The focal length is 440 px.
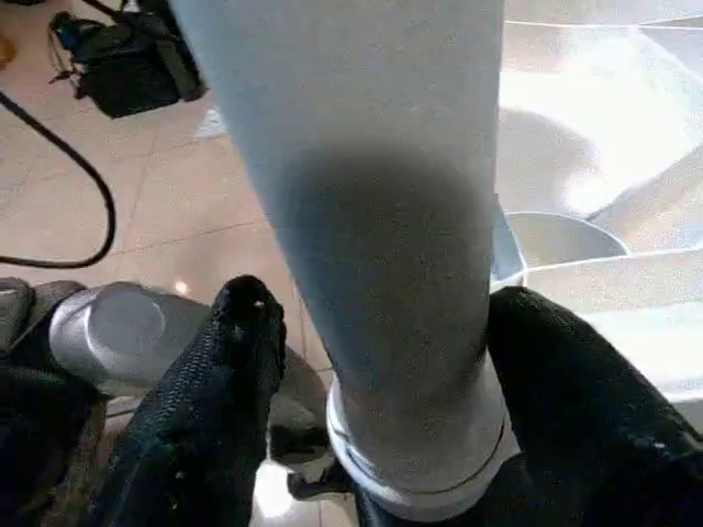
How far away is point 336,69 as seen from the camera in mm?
50

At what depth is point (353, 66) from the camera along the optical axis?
50 millimetres

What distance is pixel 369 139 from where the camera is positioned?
0.06m

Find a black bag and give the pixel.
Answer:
[131, 65]
